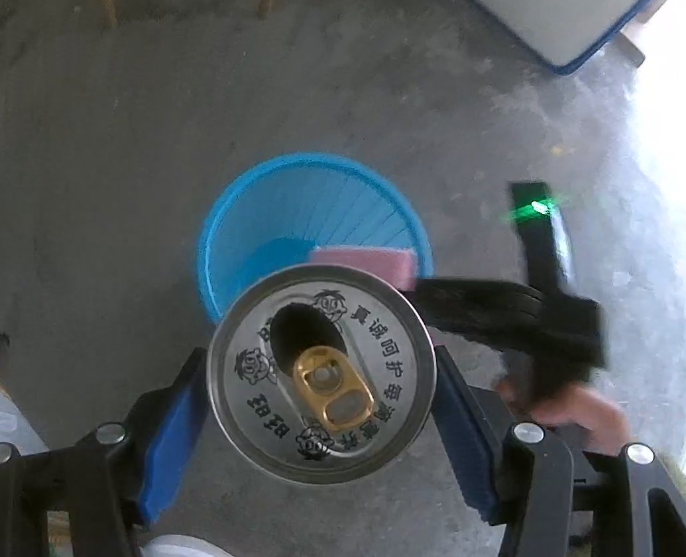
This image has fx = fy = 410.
- How far off is the spot at (16, 318) from whoever took this picture? Round it.
- 0.50 m
- Need depth of the opened silver drink can at (322, 373) from the camera. Round it.
- 0.09 m
- The spot at (349, 297) vs the spot at (368, 126): is the first one farther from the camera?
- no
- For this image, determine the depth of the spot at (623, 310). Round it.
- 0.80 m
- please estimate depth for the spot at (557, 404)
Round it.
- 0.19 m
- Between the spot at (546, 55) and the opened silver drink can at (322, 373), how far is it? Round it.
- 1.18 m
- Seen from the camera, which is farther off, the spot at (546, 55) or the spot at (414, 82)?
- the spot at (546, 55)
